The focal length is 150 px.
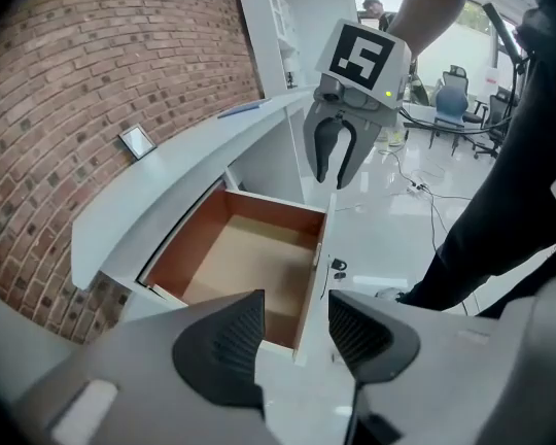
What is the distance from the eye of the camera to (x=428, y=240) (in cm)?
67.9

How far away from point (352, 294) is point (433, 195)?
4.668 ft

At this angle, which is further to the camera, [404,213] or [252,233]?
[404,213]

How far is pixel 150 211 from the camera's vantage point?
21.8cm

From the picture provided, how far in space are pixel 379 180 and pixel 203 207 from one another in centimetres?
131.3

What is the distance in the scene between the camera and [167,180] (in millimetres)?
187

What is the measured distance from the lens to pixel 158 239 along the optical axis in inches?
9.34

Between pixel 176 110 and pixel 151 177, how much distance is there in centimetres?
71.4

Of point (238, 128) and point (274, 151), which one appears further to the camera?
point (274, 151)

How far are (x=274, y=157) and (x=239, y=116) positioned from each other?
1.339 ft

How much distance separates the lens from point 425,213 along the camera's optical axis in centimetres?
78.9

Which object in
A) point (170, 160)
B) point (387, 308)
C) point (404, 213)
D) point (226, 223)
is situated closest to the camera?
point (387, 308)

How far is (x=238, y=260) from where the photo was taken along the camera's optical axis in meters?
0.38

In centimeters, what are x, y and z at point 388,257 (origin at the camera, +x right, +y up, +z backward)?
(59.7, -19.5, -71.1)

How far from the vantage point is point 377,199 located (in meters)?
0.99

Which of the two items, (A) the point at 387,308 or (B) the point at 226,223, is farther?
(B) the point at 226,223

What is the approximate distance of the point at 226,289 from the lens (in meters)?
0.33

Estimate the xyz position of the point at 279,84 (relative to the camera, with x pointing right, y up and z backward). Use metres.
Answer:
(-0.014, 1.247, -1.119)

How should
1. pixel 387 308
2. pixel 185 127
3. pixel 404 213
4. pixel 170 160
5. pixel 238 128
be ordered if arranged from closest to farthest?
pixel 387 308 → pixel 170 160 → pixel 238 128 → pixel 185 127 → pixel 404 213

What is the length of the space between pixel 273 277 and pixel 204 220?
0.691 ft

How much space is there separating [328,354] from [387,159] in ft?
5.60

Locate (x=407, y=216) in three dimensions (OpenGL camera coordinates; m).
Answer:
(0.851, 0.032, -0.824)

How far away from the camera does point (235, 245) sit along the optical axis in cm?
40.4
